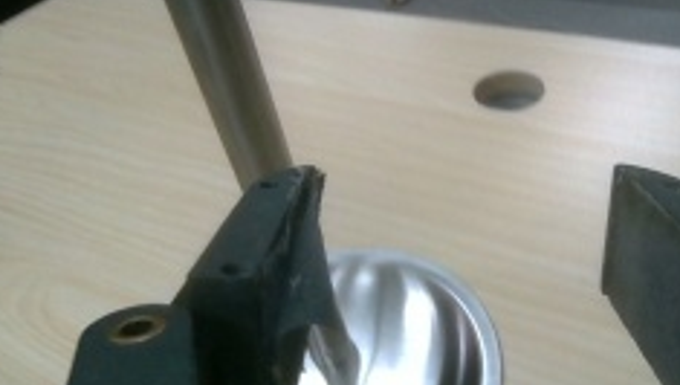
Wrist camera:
the surface at (554, 178) depth: 35.9 centimeters
camera range to the surface at (357, 137): 42.5 centimeters
the surface at (545, 53) / the surface at (41, 302) distance: 37.0 centimeters
farther from camera (the surface at (545, 53) vs the surface at (41, 302)): The surface at (545, 53)
